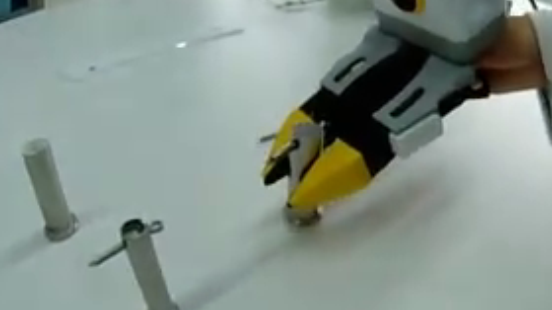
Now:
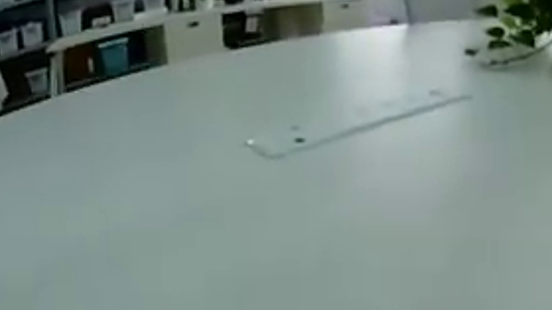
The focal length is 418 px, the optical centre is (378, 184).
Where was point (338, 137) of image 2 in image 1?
[122, 65]
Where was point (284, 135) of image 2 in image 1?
[86, 65]
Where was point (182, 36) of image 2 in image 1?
out of view
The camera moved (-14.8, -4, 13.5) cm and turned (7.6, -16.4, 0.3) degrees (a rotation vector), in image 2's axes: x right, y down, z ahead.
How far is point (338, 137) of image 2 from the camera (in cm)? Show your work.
Match in image 1: (122, 65)
Lens distortion: too large to triangulate
Depth by eye: about 40.5 cm
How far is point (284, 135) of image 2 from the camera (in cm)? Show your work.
Match in image 1: (86, 65)
Lens distortion: too large to triangulate
Depth by eye: about 41.0 cm
